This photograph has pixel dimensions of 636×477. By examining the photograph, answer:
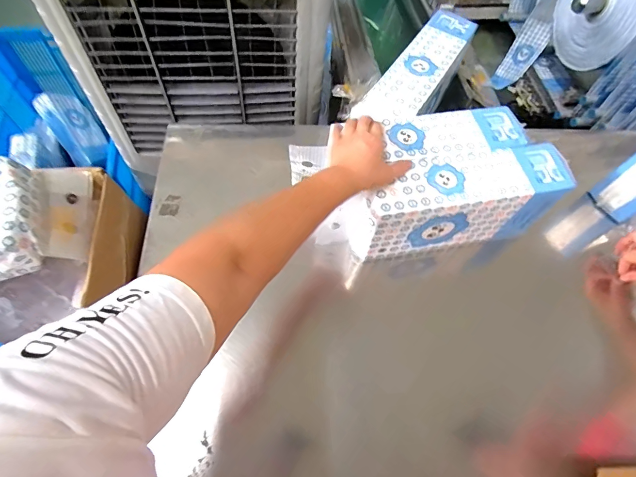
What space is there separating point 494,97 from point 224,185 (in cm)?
163.1

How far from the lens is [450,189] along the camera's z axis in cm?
56.3

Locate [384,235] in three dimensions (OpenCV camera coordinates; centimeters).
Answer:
(10.5, -0.5, 59.6)

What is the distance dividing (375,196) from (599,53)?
1559 millimetres

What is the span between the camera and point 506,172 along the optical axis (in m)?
0.581

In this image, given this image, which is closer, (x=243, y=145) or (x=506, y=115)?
(x=506, y=115)

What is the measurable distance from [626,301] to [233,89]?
0.947m

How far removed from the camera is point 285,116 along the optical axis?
1012 millimetres

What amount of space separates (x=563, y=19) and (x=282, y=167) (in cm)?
165.4

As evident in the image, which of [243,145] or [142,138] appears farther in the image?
[142,138]

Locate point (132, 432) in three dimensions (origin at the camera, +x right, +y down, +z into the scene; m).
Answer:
(-0.104, 0.109, 0.211)

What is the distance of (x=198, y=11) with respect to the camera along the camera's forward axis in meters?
0.778

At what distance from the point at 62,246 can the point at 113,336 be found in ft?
1.386

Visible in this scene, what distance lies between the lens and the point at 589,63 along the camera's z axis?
155.0 centimetres

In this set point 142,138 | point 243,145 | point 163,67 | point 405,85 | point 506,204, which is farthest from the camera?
point 142,138

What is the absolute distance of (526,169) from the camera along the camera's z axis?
58.6 cm

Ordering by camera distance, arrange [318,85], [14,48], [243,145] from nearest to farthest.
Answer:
[243,145]
[318,85]
[14,48]

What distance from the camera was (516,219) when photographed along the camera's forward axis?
0.646m

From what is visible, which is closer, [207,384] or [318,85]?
[207,384]

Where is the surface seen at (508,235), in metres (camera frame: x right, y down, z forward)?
(0.348, -0.005, 0.693)

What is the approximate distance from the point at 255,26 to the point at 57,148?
1.293m

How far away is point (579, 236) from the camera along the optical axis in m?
0.822

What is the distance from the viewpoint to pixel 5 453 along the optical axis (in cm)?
15.8
